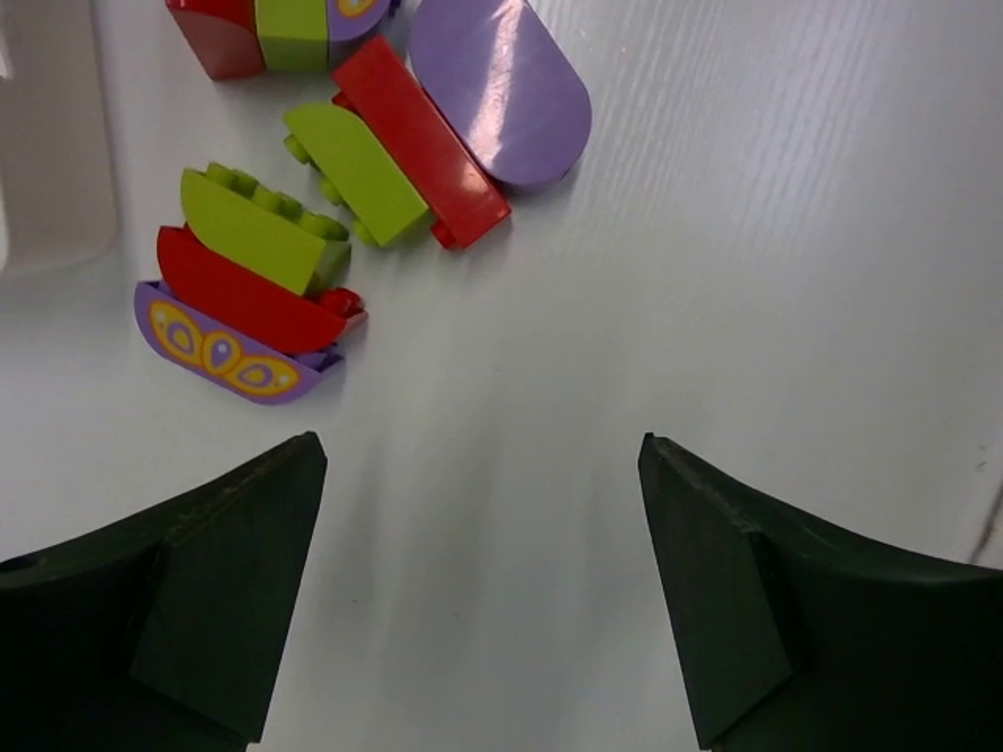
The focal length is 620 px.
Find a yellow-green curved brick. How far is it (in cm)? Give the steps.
Pixel: (242, 220)
Endpoints: (241, 263), (278, 193)
Size in pixels = √((278 - 241)² + (263 - 193)²) = 79 px
Actual size ≈ 2.5 cm
Distance = focal length · actual size / size in pixels = 620 · 2.5 / 79 = 19.6 cm
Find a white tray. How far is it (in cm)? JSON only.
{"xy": [57, 199], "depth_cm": 18.0}
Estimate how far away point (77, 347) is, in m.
0.224
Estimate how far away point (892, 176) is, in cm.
21.1
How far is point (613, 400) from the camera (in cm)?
22.7
